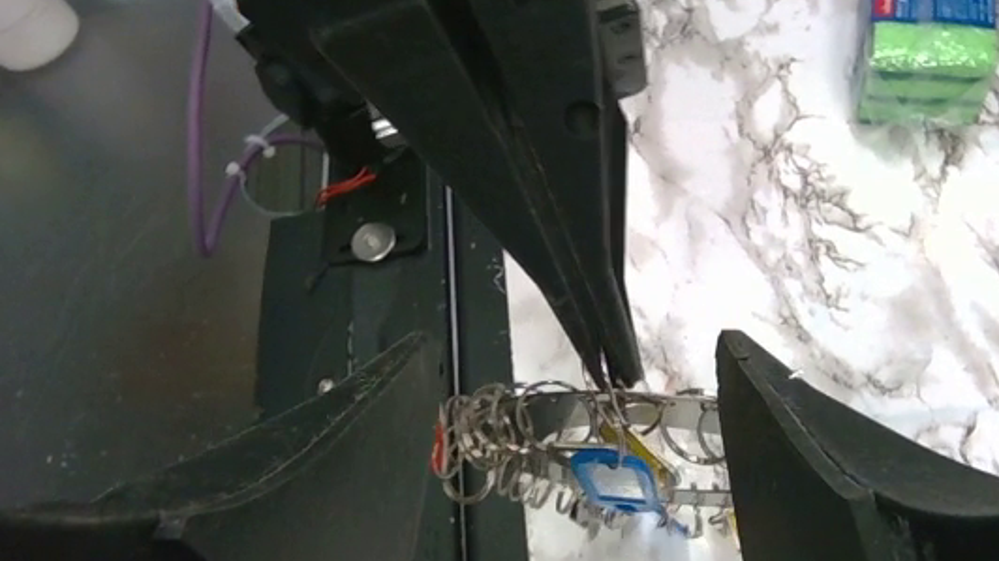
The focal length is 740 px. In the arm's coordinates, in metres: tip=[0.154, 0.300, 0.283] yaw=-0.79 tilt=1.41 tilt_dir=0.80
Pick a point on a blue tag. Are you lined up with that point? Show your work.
Blue tag: pixel (614, 485)
Where the gripper would land if lowered vertically: (605, 427)
Error right in the picture ≈ 0.000 m
Error up in the picture ≈ -0.010 m
Picture right, in the arm's axes = (cos(yaw), sin(yaw)) = (cos(-0.79), sin(-0.79)) = (0.704, -0.710)
Picture up, in the arm's axes = (-sin(yaw), cos(yaw)) = (0.710, 0.704)
Move = error right * picture right + error up * picture up = 0.000 * (0.704, -0.710) + (-0.010) * (0.710, 0.704) = (-0.007, -0.007) m
Goal = tip + move = (0.154, 0.300) + (-0.007, -0.007) = (0.147, 0.293) m
Distance to move = sqrt((-0.007)^2 + (-0.007)^2) = 0.010 m
Lined up (within 0.02 m)? 0.010 < 0.02, so yes
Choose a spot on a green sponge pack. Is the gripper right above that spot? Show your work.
Green sponge pack: pixel (932, 44)
Where the gripper would land if lowered vertically: (605, 427)
Error right in the picture ≈ 0.183 m
Error up in the picture ≈ 0.270 m
Picture right, in the arm's axes = (cos(yaw), sin(yaw)) = (cos(-0.79), sin(-0.79)) = (0.704, -0.710)
Picture up, in the arm's axes = (-sin(yaw), cos(yaw)) = (0.710, 0.704)
Move = error right * picture right + error up * picture up = 0.183 * (0.704, -0.710) + 0.270 * (0.710, 0.704) = (0.321, 0.060) m
Goal = tip + move = (0.154, 0.300) + (0.321, 0.060) = (0.475, 0.360) m
Distance to move = sqrt(0.321^2 + 0.060^2) = 0.327 m
Lined up (within 0.02 m)? 0.327 >= 0.02, so no
